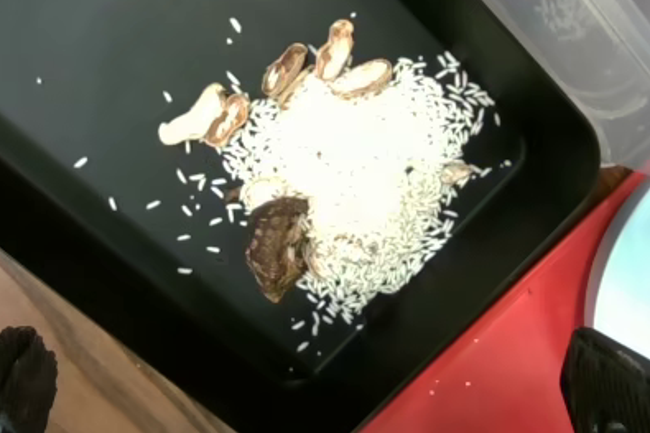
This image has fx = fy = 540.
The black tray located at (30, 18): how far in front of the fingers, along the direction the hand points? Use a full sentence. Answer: Projected onto the approach axis, the distance from the fingertips to the black tray located at (30, 18) comes to 5.9 inches.
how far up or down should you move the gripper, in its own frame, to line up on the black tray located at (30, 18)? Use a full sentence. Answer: The gripper's vertical error to the black tray located at (30, 18), expressed in its own frame, is 1.2 inches up.
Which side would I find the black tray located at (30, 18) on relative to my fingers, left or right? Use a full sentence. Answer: Measured against the claw, the black tray located at (30, 18) lies left.
